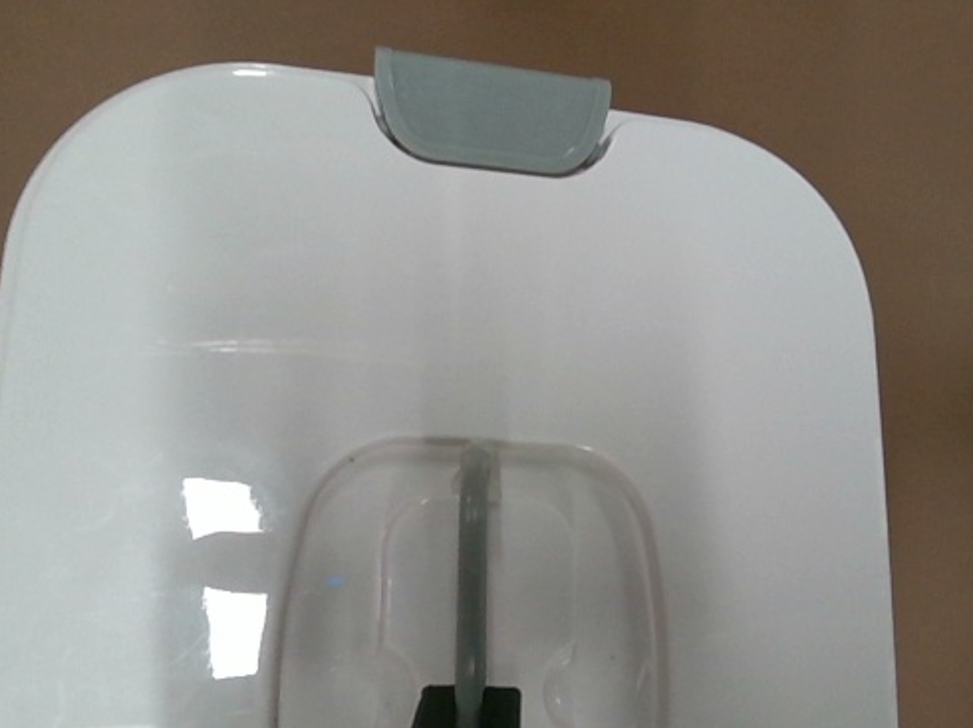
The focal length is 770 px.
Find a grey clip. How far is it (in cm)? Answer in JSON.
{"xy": [455, 112], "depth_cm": 20.0}
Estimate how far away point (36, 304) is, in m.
0.176
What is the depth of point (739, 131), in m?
0.441
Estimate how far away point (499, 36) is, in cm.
40.7
